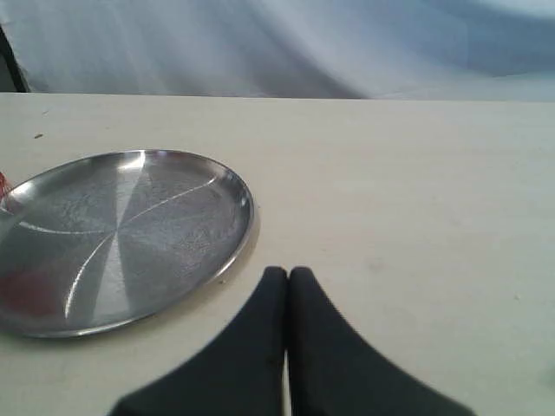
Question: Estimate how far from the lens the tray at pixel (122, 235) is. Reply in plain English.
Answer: The depth is 40.6 cm.

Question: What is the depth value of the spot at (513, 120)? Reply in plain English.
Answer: Looks like 60.4 cm.

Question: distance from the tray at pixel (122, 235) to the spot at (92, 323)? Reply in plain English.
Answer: Approximately 10.1 cm.

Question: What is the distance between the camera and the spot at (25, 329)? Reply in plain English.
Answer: Approximately 31.2 cm.

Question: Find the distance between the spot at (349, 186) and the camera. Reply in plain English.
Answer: The depth is 47.5 cm.

